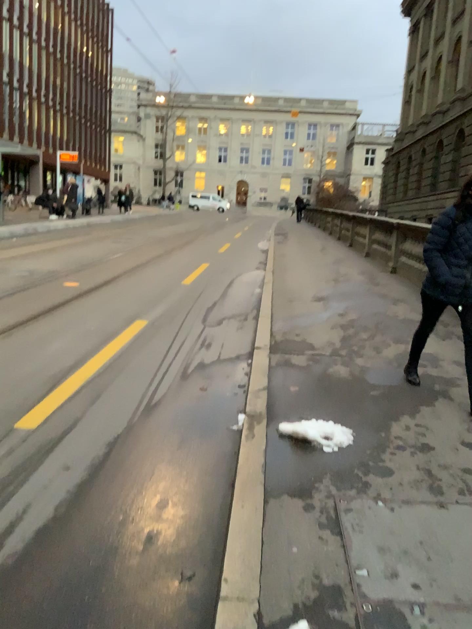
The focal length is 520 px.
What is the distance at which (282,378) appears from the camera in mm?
4367

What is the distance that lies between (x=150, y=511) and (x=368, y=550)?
1.04m

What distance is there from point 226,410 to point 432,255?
1.86 m

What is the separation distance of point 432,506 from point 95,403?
2396 mm

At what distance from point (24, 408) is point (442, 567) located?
9.37 feet

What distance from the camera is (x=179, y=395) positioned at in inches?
162

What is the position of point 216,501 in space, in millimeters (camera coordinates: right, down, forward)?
(-96, 991, 2676)

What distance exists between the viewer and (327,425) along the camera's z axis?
344cm

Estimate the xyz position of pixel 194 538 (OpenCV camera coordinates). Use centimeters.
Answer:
(-19, 105, 237)

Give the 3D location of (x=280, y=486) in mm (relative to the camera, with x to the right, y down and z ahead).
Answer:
(233, 924, 2701)

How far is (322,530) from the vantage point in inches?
92.0

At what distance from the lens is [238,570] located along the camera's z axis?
2.08 m

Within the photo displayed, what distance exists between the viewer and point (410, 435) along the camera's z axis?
3326 mm

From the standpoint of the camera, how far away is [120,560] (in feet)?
7.24

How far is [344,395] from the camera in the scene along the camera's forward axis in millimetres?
3973

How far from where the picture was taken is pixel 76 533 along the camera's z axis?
2.37 metres

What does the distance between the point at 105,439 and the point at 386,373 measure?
244cm

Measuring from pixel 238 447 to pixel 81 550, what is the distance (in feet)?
3.90
